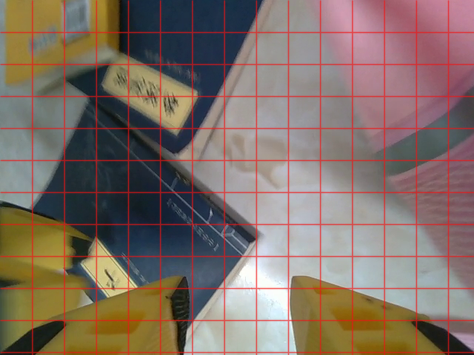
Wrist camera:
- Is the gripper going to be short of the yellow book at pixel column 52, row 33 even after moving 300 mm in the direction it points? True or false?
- False
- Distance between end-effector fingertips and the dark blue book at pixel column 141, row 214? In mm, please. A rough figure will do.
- 144 mm
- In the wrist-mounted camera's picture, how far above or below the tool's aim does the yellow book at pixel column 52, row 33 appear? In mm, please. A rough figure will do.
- Up by 79 mm
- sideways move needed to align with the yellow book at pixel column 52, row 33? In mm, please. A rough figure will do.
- Left by 155 mm
